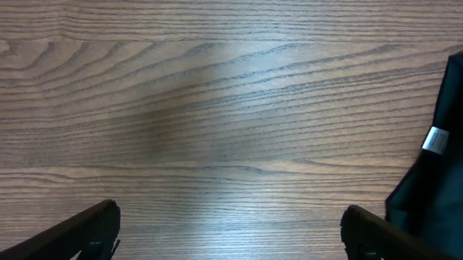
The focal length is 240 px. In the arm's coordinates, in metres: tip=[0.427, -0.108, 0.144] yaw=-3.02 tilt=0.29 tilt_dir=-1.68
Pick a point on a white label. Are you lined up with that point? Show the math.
White label: at (435, 144)
Where the gripper would land: (221, 138)
Error right in the picture ≈ 0.235 m
Error up in the picture ≈ -0.006 m
Picture right, in the arm's axes = (cos(yaw), sin(yaw)) = (cos(-3.02), sin(-3.02)) = (-0.993, -0.121)
Picture up, in the arm's axes = (-sin(yaw), cos(yaw)) = (0.121, -0.993)
Move = error right × picture right + error up × picture up = 0.235 × (-0.993, -0.121) + (-0.006) × (0.121, -0.993) = (-0.234, -0.022) m
New position = tip + move = (0.427, -0.108) + (-0.234, -0.022) = (0.193, -0.130) m
Distance to move = √((-0.234)² + (-0.022)²) = 0.235 m
Lined up (within 0.02 m)? 0.235 ≥ 0.02, so no
